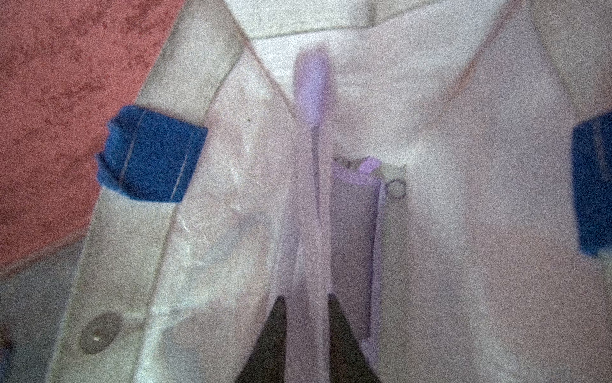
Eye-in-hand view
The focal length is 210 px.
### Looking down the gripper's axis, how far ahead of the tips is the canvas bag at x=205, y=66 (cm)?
Roughly 5.4 cm ahead of the tips.

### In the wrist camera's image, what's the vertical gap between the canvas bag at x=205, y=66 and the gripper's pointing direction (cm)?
I'd say 9.1 cm up.

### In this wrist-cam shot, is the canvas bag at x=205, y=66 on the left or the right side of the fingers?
The canvas bag at x=205, y=66? left.

